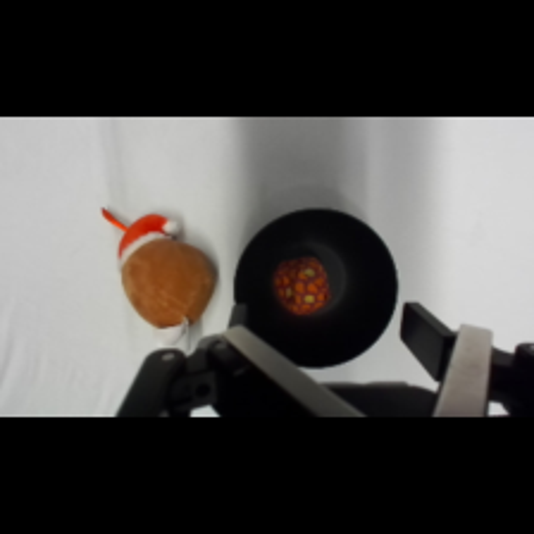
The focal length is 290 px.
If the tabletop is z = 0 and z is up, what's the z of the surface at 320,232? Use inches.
0.6
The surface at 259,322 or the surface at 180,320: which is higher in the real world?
surface at 180,320
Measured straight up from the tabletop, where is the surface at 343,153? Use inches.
0.0
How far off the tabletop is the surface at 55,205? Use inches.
0.0
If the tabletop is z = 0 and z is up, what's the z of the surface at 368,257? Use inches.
1.3
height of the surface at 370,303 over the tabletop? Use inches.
1.2
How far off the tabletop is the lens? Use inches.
14.2
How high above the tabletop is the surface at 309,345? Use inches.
1.1
